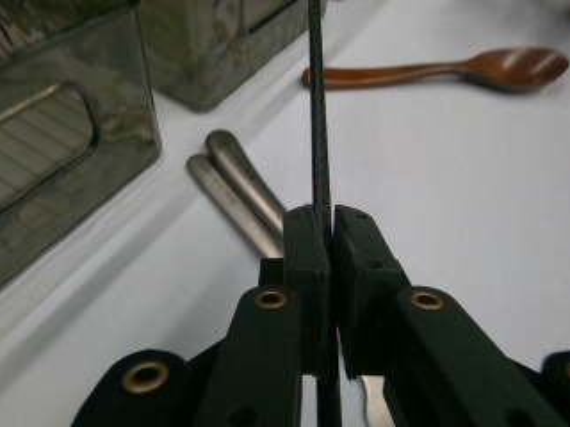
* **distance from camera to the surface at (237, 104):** 0.23 m.
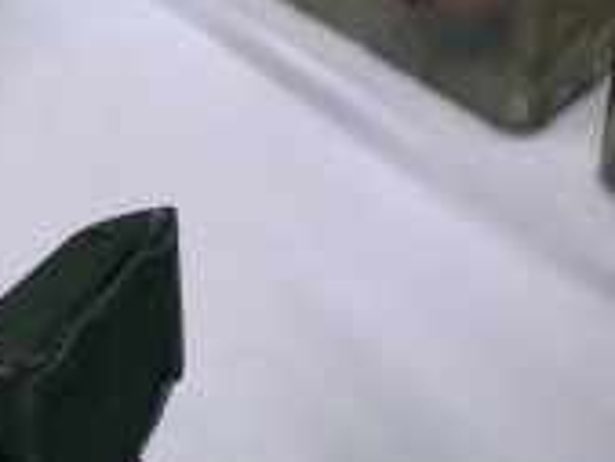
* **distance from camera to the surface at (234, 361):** 0.19 m.
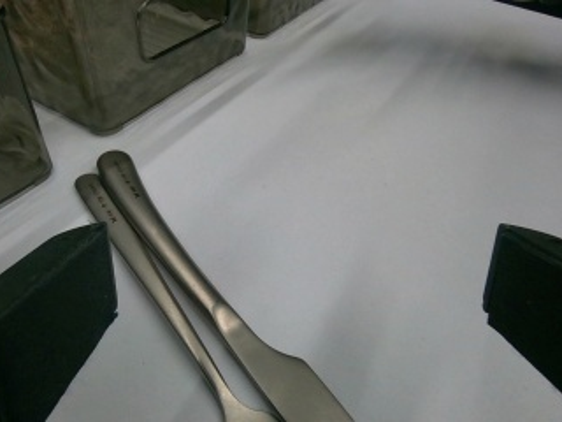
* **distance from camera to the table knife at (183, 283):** 0.15 m.
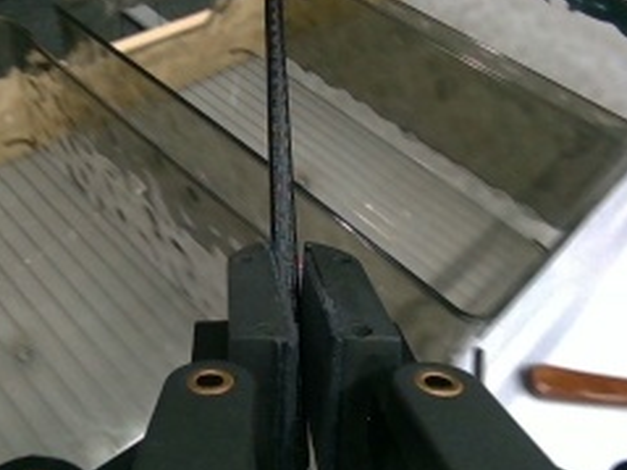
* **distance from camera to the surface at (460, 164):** 0.37 m.
